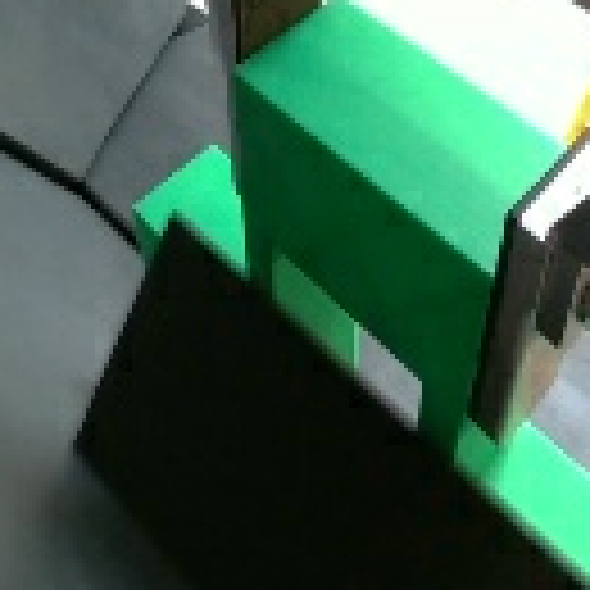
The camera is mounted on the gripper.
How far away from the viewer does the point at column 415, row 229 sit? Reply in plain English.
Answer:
Close to 4.9 inches.
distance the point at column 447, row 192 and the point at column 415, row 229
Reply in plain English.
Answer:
0.3 inches or so.
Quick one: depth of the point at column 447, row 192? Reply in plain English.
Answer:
Depth: 5.0 inches.
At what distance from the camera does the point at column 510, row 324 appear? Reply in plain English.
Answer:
The depth is 4.4 inches.
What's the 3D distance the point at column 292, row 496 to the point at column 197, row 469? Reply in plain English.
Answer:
Around 0.9 inches, point to point.
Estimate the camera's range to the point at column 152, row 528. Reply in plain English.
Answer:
Roughly 6.2 inches from the viewpoint.
